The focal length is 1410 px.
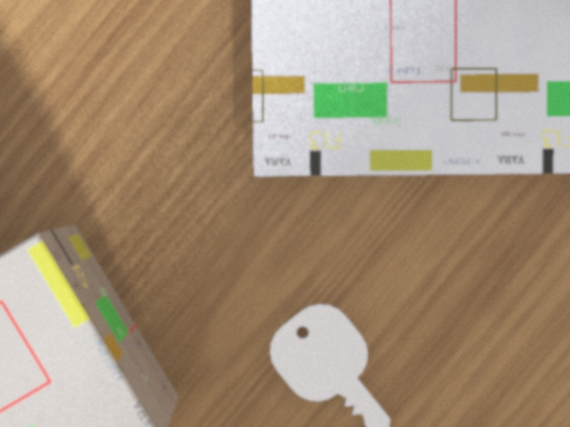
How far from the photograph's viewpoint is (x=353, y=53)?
1.420 feet

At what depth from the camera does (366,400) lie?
446mm

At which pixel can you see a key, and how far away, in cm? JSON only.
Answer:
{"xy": [327, 362], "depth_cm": 44.5}

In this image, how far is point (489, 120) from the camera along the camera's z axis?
434 mm

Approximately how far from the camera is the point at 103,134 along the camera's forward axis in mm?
445

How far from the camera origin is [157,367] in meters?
0.440

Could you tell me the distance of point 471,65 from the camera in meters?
0.434

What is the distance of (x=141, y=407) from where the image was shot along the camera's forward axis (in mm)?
373

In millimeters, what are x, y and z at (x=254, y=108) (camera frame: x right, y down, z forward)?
(-9, -32, 433)

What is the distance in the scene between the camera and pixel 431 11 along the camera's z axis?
43.3cm
